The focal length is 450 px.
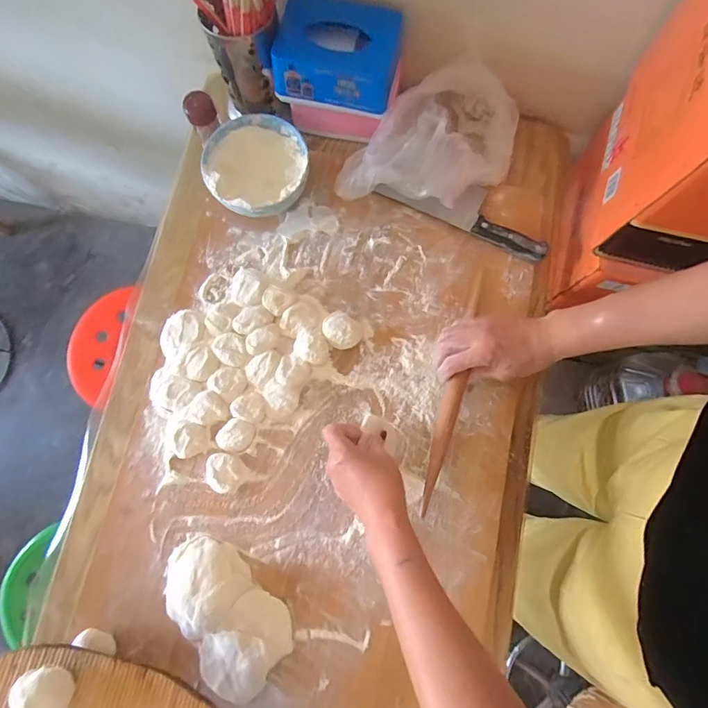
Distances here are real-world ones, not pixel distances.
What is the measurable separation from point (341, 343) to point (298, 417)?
11.5 centimetres

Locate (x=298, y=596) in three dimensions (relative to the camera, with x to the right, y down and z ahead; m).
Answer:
(-0.069, 0.301, 0.552)

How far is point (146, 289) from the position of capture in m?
0.671

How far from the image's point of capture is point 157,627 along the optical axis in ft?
1.805

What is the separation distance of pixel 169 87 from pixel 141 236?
83.2 cm

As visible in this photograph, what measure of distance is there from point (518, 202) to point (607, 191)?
0.424ft

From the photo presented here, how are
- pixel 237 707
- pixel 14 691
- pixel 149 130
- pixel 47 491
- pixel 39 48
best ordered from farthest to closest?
pixel 47 491
pixel 149 130
pixel 39 48
pixel 237 707
pixel 14 691

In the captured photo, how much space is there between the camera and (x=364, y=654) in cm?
53.8

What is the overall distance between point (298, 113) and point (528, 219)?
0.381 m

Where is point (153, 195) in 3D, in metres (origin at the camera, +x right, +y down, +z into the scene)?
(-0.570, -0.450, 1.262)

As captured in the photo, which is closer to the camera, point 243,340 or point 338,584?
point 338,584

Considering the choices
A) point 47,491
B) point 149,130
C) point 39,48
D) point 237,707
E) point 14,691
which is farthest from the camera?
point 47,491

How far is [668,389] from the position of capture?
83.5 centimetres

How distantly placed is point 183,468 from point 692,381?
88.3cm

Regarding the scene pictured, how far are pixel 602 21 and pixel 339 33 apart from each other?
33.9 cm

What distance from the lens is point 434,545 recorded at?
1.850 feet

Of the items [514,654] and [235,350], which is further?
[514,654]

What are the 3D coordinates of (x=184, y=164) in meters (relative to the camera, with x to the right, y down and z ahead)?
(-0.268, -0.302, 0.707)

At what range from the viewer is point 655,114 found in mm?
491

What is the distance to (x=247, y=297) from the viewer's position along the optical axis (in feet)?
2.068

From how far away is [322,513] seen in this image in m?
0.575

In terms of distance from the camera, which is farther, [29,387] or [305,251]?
[29,387]

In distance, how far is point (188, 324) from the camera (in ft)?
2.041
